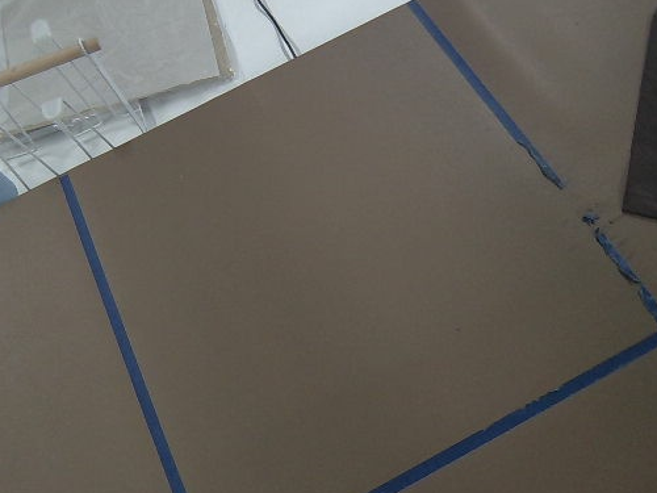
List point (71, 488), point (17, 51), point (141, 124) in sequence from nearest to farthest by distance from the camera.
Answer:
point (71, 488)
point (141, 124)
point (17, 51)

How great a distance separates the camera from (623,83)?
1.896ft

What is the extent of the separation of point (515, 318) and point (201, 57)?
1.643 feet

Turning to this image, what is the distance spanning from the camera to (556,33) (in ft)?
1.988

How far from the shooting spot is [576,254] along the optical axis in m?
0.522

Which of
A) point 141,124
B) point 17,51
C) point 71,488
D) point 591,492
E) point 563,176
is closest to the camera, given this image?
point 591,492

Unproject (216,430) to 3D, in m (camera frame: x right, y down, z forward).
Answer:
(-0.092, 0.150, 0.499)

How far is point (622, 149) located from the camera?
55.3cm

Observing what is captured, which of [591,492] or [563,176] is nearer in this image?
[591,492]

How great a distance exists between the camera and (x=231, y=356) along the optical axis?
52.0cm

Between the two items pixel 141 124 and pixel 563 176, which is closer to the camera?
pixel 563 176

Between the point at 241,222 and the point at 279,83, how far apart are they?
0.157 meters

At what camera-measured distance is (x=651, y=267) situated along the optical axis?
0.512 metres

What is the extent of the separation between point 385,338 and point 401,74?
0.266m

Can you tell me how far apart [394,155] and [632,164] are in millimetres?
208

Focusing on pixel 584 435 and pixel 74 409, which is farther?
pixel 74 409

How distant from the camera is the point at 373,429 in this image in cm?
48.8

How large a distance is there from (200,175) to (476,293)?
280mm

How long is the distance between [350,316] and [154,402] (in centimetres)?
18.0

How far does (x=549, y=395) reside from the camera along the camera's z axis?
48.4 cm

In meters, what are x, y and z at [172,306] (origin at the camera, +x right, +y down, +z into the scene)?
(-0.139, 0.054, 0.542)

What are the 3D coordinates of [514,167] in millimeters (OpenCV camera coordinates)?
(168, -71, 558)

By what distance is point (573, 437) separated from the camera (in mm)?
471
